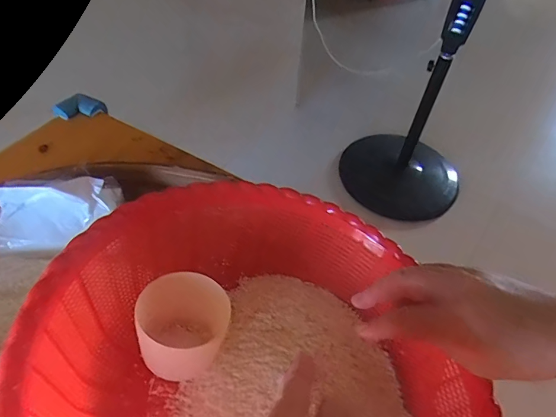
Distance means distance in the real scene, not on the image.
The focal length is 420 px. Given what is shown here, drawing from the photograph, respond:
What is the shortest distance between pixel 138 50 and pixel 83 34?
199mm

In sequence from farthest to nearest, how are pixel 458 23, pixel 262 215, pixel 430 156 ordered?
1. pixel 430 156
2. pixel 458 23
3. pixel 262 215

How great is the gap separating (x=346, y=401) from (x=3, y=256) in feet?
1.330

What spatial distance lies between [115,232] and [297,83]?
1602mm

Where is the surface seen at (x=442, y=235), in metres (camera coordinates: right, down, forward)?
(0.683, 0.112, 1.725)

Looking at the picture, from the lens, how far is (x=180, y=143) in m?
2.123

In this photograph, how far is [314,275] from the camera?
48.3 cm

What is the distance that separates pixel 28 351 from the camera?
0.883 ft

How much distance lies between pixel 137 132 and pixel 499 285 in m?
0.586

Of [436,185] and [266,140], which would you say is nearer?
[436,185]

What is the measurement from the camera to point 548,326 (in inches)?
11.04

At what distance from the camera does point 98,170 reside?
55.9cm

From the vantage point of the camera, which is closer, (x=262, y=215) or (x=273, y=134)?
(x=262, y=215)

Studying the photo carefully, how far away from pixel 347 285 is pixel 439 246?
1.447m

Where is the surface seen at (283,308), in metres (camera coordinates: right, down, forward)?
(0.006, 0.106, 0.444)

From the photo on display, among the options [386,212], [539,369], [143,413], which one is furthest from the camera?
[386,212]

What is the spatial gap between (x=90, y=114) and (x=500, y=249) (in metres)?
1.750

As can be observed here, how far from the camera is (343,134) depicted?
6.603 feet

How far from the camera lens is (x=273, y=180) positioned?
2.234 metres

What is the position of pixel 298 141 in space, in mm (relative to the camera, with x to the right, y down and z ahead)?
(105, -339, 2099)

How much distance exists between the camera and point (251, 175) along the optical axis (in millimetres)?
2192

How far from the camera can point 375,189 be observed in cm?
173.4
